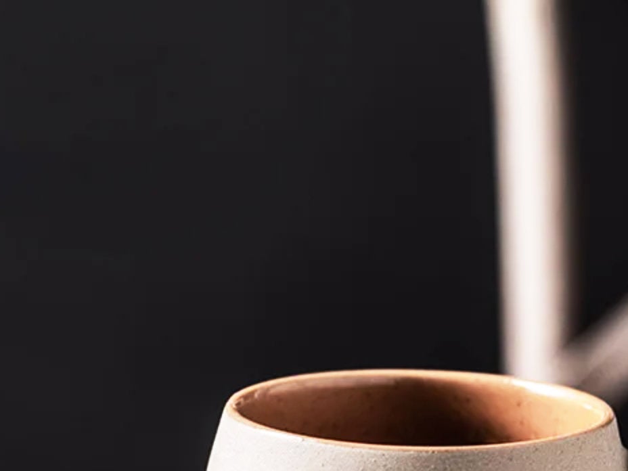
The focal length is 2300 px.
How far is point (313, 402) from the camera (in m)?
0.504
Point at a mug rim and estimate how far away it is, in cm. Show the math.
Position in the image: (432, 375)
Edges: (227, 404), (614, 411)
Size in pixels = sqrt((614 - 227)^2 + (411 - 404)^2) = 387 px
Real size: about 8.4 cm
Depth = focal length * real size / size in pixels = 2300 * 8.4 / 387 = 49.9 cm
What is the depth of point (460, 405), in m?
0.516
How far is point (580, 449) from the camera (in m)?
0.451
